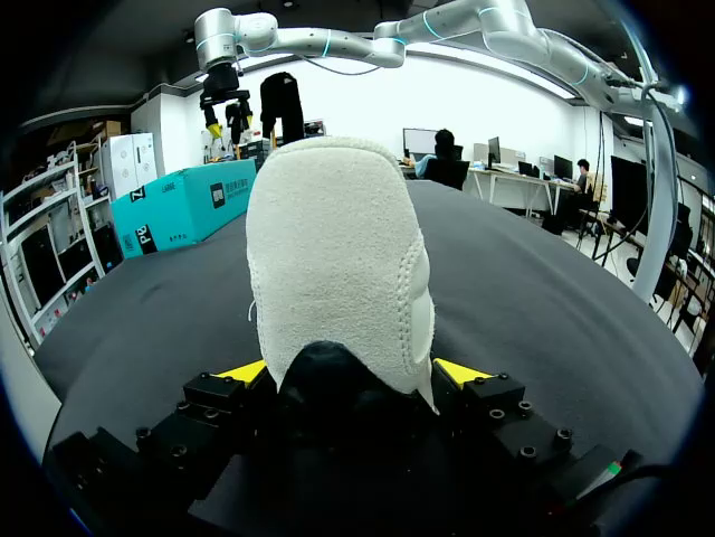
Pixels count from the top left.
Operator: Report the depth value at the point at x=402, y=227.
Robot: 7.8 cm.
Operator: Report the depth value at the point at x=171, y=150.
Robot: 227.9 cm.
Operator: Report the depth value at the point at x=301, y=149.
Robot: 7.6 cm.
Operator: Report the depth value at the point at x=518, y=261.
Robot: 24.4 cm.
